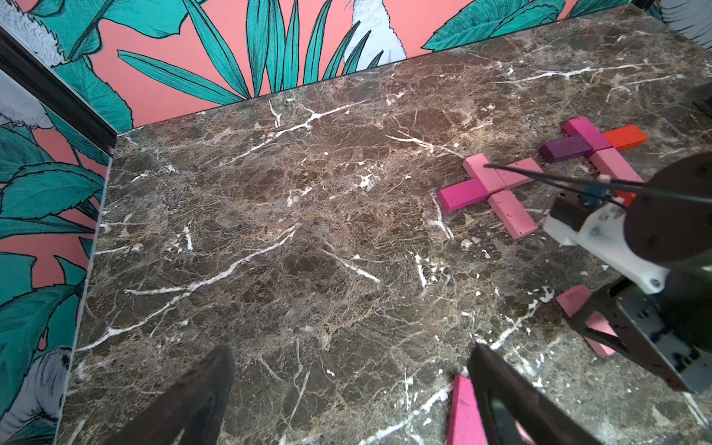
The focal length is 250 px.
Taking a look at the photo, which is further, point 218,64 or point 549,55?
point 549,55

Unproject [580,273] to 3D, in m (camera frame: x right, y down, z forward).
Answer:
(0.280, 0.065, 0.301)

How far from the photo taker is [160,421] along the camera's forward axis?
0.202 ft

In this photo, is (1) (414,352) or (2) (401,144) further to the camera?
(2) (401,144)

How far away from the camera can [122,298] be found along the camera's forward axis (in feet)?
1.039

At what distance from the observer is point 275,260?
1.080ft

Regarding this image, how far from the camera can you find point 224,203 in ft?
1.228

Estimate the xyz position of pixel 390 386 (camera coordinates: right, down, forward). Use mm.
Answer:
(43, 167, 260)

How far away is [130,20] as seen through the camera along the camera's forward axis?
368 millimetres

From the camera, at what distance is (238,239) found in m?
0.346

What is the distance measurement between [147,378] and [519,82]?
69.5 cm

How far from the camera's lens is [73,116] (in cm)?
41.7

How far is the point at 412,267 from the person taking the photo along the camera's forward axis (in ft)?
1.036

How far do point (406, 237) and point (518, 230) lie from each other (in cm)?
13.9

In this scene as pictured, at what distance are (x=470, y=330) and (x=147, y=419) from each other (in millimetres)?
296

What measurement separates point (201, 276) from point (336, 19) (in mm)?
459

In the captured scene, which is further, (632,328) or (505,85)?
(505,85)
